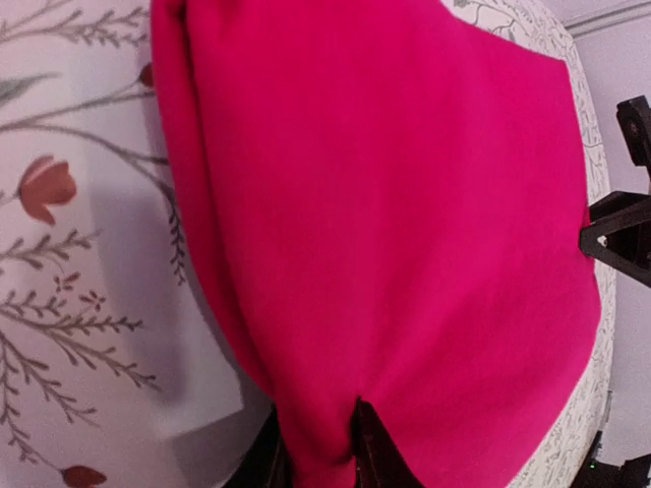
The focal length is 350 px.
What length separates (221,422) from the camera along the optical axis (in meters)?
0.09

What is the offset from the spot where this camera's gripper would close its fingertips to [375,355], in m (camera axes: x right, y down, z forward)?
(0.016, -0.017, 0.006)

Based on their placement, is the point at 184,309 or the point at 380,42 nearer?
the point at 184,309

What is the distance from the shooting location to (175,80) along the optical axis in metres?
0.08

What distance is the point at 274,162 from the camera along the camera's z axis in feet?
0.28

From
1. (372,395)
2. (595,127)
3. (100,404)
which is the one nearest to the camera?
(100,404)

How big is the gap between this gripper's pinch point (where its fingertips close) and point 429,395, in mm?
46

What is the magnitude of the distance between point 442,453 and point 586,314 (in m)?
0.17

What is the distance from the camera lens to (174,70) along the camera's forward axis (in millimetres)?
76

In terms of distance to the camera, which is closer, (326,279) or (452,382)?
(326,279)

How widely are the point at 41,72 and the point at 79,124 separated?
0.064 ft

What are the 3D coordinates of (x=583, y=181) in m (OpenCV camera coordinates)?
(0.196, -0.043, 0.208)

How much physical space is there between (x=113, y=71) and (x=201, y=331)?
0.07 m

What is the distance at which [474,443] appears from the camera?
130mm

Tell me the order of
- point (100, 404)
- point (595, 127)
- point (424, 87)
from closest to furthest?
point (100, 404) < point (424, 87) < point (595, 127)

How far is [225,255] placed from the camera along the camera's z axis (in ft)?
0.27

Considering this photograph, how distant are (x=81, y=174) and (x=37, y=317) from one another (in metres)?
0.04

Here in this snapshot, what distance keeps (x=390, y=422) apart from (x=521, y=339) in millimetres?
93

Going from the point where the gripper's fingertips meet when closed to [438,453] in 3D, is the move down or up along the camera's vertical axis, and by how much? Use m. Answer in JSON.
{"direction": "down", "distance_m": 0.036}

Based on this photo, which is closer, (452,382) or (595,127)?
(452,382)

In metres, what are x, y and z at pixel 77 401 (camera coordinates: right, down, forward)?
(-0.060, 0.040, 0.064)

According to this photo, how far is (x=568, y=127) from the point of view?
7.71 inches

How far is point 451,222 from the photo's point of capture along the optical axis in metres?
0.12

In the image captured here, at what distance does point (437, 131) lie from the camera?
123 mm

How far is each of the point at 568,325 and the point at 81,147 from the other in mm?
259

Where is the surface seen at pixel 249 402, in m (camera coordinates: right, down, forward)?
(-0.021, 0.046, 0.090)

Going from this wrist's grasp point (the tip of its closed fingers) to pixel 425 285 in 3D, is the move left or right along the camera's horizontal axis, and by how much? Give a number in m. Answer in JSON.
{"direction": "right", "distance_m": 0.034}
